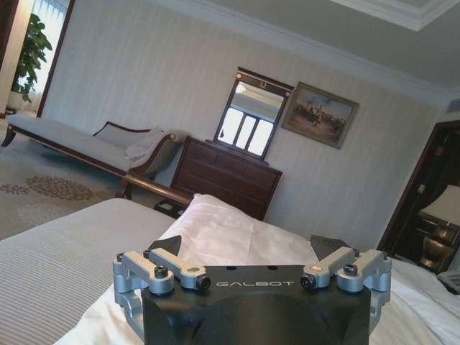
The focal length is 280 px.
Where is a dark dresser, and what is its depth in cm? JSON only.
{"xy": [210, 169], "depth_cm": 327.0}
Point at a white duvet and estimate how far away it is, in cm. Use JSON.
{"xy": [420, 314], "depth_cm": 114.5}
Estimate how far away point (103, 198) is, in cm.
280.0
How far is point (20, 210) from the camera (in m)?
2.016
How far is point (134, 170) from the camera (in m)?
3.042
